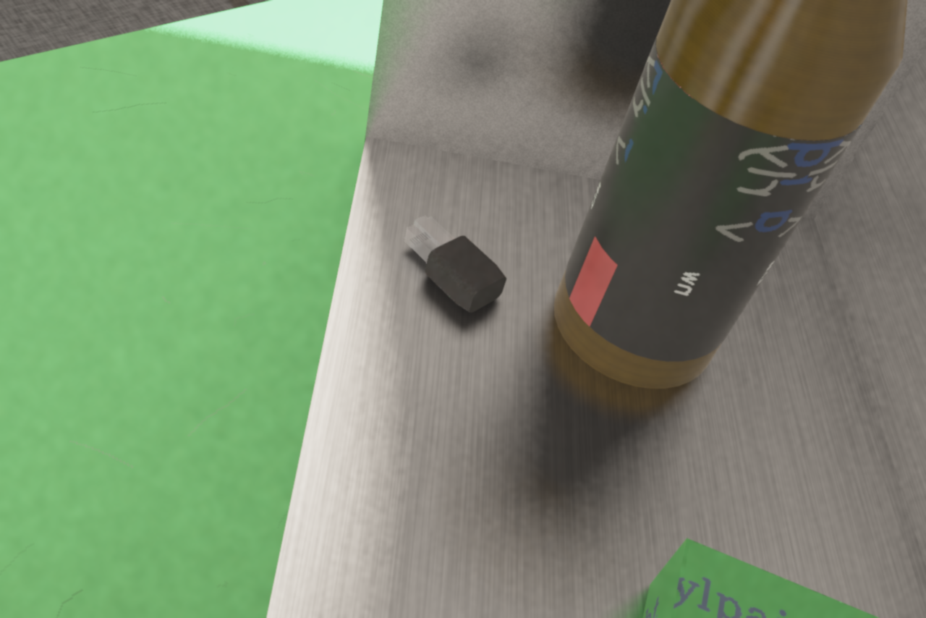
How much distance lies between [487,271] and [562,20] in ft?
0.313

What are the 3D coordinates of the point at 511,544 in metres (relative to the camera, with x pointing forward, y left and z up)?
(0.250, -0.014, -0.067)

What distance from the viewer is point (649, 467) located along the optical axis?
276 millimetres

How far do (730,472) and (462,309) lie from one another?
4.04 inches

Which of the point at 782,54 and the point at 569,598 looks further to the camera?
the point at 569,598

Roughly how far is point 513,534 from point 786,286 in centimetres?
16.4

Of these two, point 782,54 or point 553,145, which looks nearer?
point 782,54

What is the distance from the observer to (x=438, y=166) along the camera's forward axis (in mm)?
354

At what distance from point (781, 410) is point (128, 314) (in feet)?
0.727

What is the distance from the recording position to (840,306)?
1.128 ft

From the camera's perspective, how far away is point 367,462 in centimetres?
25.9

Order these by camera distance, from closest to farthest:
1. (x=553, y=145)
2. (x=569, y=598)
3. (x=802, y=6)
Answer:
(x=802, y=6), (x=569, y=598), (x=553, y=145)

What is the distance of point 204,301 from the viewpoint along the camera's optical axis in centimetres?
29.9

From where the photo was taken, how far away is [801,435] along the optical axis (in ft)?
0.973

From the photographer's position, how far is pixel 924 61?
316 millimetres

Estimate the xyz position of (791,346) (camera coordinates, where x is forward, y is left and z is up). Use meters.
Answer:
(0.324, -0.120, -0.014)

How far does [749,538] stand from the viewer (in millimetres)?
266

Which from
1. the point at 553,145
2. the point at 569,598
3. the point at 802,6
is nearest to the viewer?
the point at 802,6

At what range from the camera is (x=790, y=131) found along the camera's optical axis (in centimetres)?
21.9

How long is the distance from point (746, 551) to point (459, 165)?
0.598 ft

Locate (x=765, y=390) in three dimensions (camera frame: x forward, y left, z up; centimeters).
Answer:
(30.7, -10.5, -2.8)

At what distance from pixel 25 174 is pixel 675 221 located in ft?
0.764
